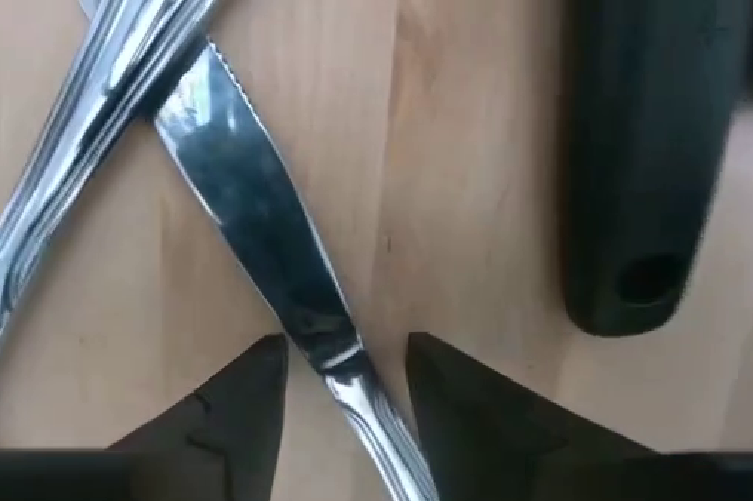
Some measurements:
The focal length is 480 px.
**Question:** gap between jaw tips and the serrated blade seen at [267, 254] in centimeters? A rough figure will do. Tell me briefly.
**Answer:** My estimate: 3 cm.

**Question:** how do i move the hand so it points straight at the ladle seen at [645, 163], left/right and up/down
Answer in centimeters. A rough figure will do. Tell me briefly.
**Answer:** Just 5 cm to the right and 4 cm up.

